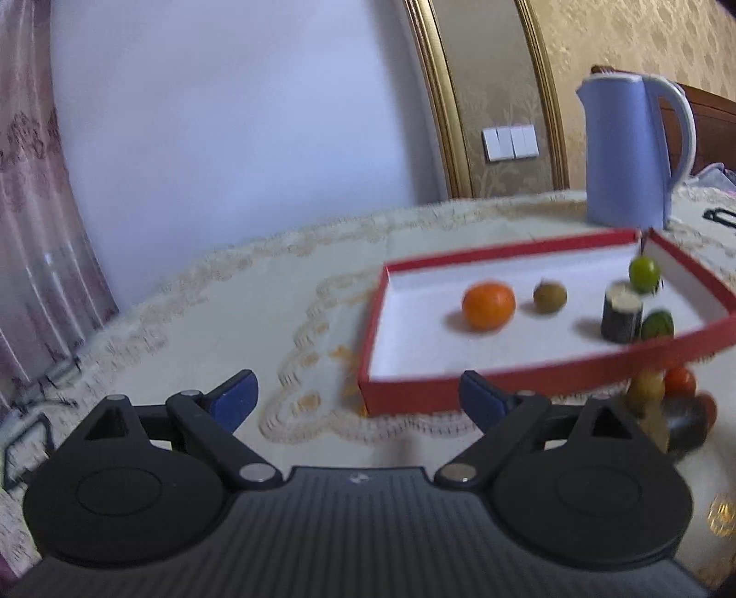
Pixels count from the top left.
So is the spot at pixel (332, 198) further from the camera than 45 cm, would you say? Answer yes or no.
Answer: Yes
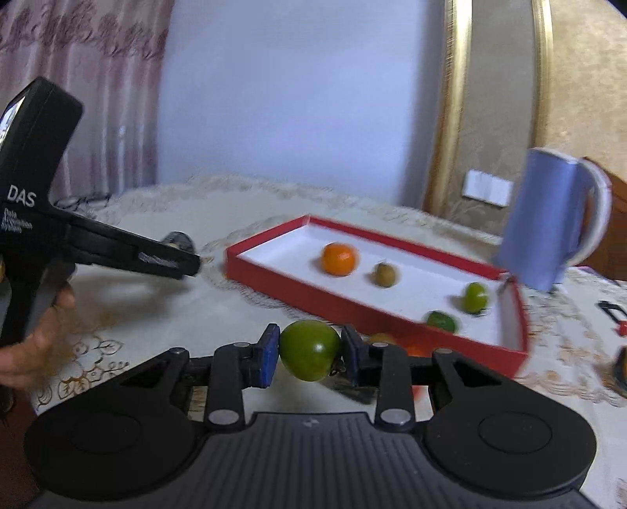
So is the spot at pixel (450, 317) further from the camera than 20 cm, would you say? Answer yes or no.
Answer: Yes
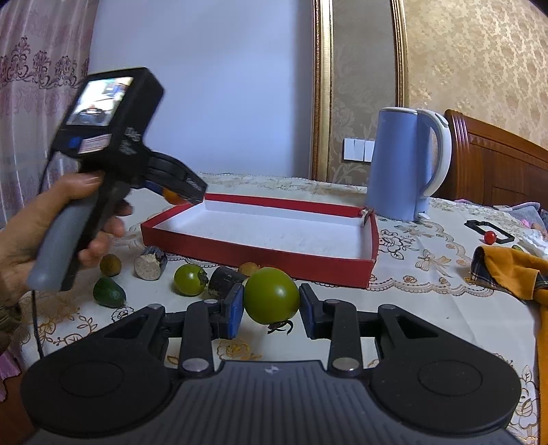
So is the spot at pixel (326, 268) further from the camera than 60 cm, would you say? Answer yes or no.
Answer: No
